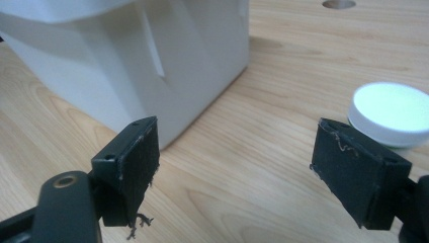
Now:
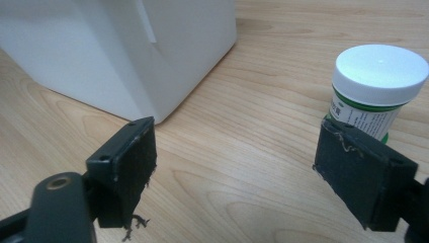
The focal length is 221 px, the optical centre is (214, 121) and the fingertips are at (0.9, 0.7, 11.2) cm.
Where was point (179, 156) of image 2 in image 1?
[193, 175]
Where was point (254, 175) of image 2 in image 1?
[267, 200]
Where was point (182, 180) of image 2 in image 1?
[196, 200]
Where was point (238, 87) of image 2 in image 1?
[250, 107]
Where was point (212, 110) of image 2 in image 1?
[225, 130]
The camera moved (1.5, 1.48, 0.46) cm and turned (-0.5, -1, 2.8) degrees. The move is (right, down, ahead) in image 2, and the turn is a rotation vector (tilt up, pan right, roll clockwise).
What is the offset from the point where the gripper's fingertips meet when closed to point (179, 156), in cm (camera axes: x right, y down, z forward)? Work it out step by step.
Match in image 1: (193, 175)
Lens distortion: small
Corrected for the turn = (193, 175) rotated by (0.5, 1, -2.8) degrees = (200, 174)
Shift in x = 200 − 179 = 21 px
Pixels from centre = 200 − 214 = -14 px
Depth = (focal length × move right − pixels from centre × move ahead) ÷ shift = (221 × 1.5 − (-14) × 0.46) ÷ 21 = (331.5 − (-6.44)) ÷ 21 = 337.94 ÷ 21 = 16.1 cm
Right of the camera = (x − centre x) × depth ÷ focal length = (179 − 214) × 16.1 ÷ 221 = -2.5 cm
Down from the camera = (y − centre y) × depth ÷ focal length = (156 − 121) × 16.1 ÷ 221 = 2.5 cm
From the fingertips = (right, down, depth) − fingertips = (-2.5, 2.5, 16.1) − (0.9, 0.7, 11.2) = (-3.4, 1.8, 4.9) cm
Between the fingers? no
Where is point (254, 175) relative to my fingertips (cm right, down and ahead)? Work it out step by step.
Match in image 1: (267, 200)
Lens distortion: small
Corrected for the turn = (267, 200) rotated by (0.5, 1, -2.8) degrees = (275, 195)
Shift in x = 275 − 254 = 21 px
Pixels from centre = 275 − 214 = 61 px
Depth = (focal length × move right − pixels from centre × move ahead) ÷ shift = (221 × 1.5 − 61 × 0.46) ÷ 21 = (331.5 − 28.06) ÷ 21 = 303.44 ÷ 21 = 14.4 cm
Right of the camera = (x − centre x) × depth ÷ focal length = (254 − 214) × 14.4 ÷ 221 = 2.6 cm
Down from the camera = (y − centre y) × depth ÷ focal length = (175 − 121) × 14.4 ÷ 221 = 3.5 cm
From the fingertips = (right, down, depth) − fingertips = (2.6, 3.5, 14.4) − (0.9, 0.7, 11.2) = (1.7, 2.8, 3.2) cm
Between the fingers? no
